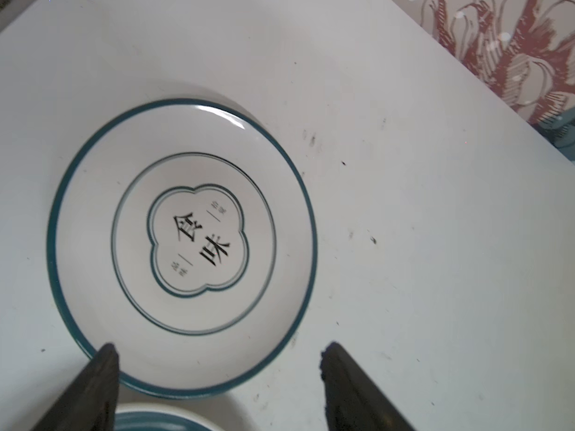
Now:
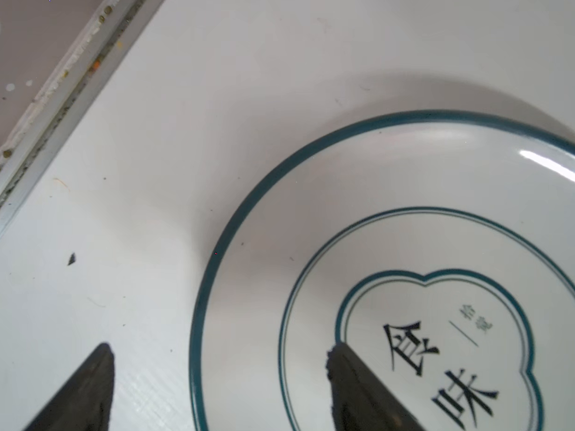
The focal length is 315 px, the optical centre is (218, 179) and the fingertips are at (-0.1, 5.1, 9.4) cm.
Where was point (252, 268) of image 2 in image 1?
[91, 189]
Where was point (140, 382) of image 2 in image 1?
out of view
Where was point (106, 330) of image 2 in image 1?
out of view
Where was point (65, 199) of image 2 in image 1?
out of view
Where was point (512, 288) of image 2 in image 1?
[233, 191]
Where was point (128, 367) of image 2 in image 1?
out of view
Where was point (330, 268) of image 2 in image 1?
[142, 188]
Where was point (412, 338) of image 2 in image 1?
[188, 222]
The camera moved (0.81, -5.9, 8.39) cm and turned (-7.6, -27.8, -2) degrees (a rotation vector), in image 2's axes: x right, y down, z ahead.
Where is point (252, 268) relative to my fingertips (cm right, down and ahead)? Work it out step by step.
Match in image 1: (91, 189)
Lens distortion: small
Corrected for the turn = (91, 189) rotated by (7.6, 27.8, 2) degrees = (251, 145)
Shift in y = 145 - 268 = -123 px
Pixels from centre = 145 - 179 = -34 px
Depth = (focal length * move down - pixels from centre * move ahead) / shift = (315 * (-5.9) - (-34) * 8.39) / (-123) = (-1858.5 - (-285.26)) / (-123) = -1573.24 / (-123) = 12.8 cm
Right of the camera ≈ 1.4 cm
Down from the camera ≈ 3.4 cm
From the fingertips = (right, down, depth) - fingertips = (1.4, 3.4, 12.8) - (-0.1, 5.1, 9.4) = (1.5, -1.7, 3.4) cm
Between the fingers? no
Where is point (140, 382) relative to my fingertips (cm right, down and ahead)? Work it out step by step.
Match in image 1: out of view, so can't triangulate
Estimated depth ≈ 14.2 cm
Right of the camera ≈ -3.6 cm
Down from the camera ≈ 8.6 cm
From the fingertips = (right, down, depth) - fingertips = (-3.6, 8.6, 14.2) - (-0.1, 5.1, 9.4) = (-3.5, 3.5, 4.8) cm
Between the fingers? no
